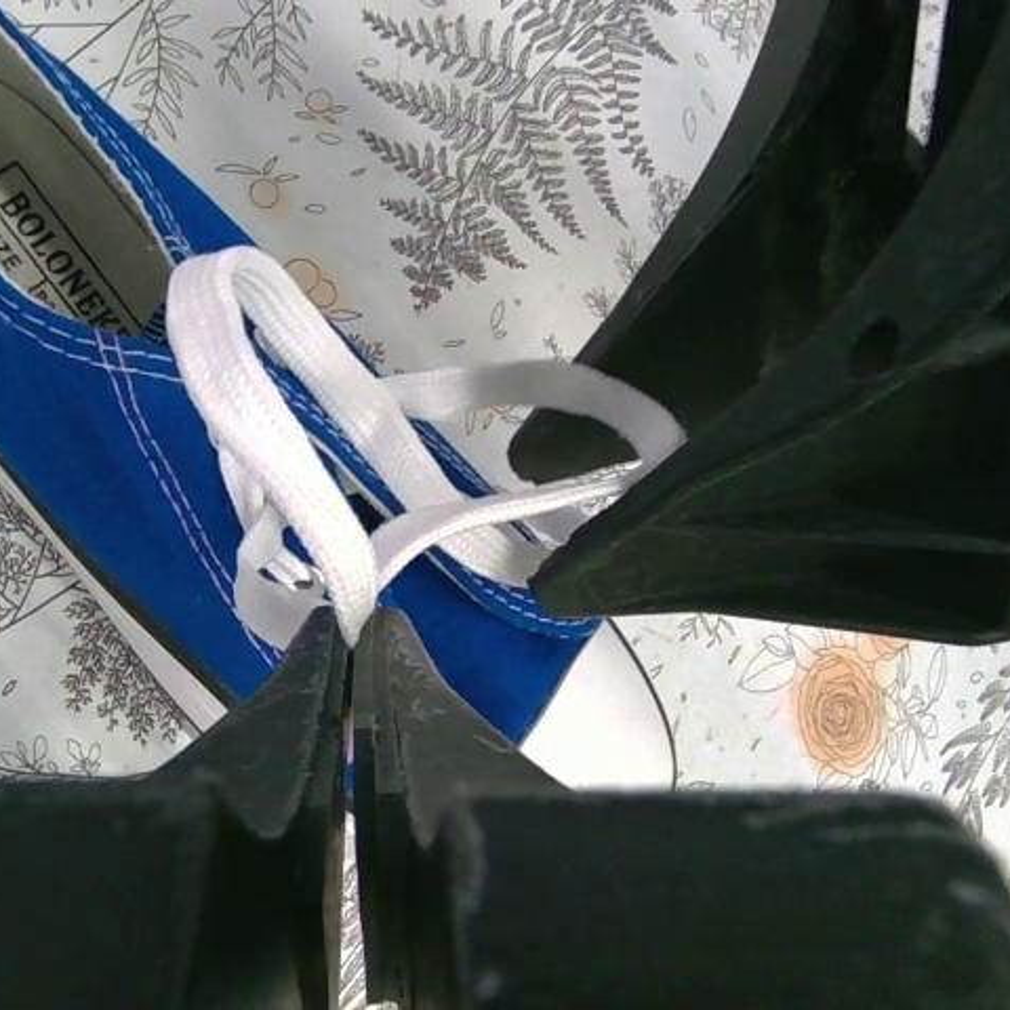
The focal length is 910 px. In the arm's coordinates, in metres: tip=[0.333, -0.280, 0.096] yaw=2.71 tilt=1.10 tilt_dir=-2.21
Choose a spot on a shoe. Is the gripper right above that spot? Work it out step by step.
Shoe: at (120, 367)
Spot straight below the gripper: (240, 646)
Error right in the image ≈ -0.040 m
Error up in the image ≈ 0.044 m
Image right, in the arm's axes = (cos(yaw), sin(yaw)) = (cos(2.71), sin(2.71)) = (-0.908, 0.418)
Image up, in the arm's axes = (-sin(yaw), cos(yaw)) = (-0.418, -0.908)
Move = error right × image right + error up × image up = -0.040 × (-0.908, 0.418) + 0.044 × (-0.418, -0.908) = (0.018, -0.057) m
Goal = tip + move = (0.333, -0.280) + (0.018, -0.057) = (0.351, -0.337) m
Distance to move = √(0.018² + (-0.057)²) = 0.060 m
Lined up (within 0.02 m)? 0.060 ≥ 0.02, so no
